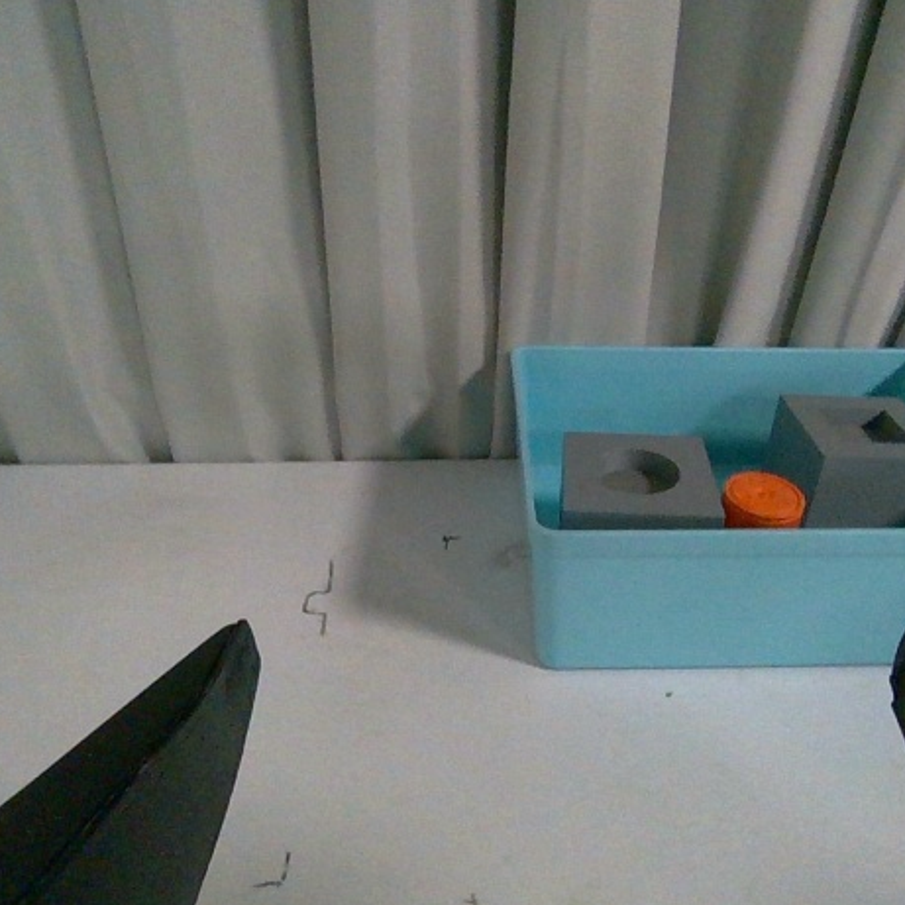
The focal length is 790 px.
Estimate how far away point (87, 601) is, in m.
0.493
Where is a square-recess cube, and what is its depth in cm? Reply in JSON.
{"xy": [627, 483], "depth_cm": 46.9}
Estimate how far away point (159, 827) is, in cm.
7.6
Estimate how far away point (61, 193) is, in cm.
50.3
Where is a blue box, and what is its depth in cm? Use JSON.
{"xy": [870, 591], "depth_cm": 41.0}
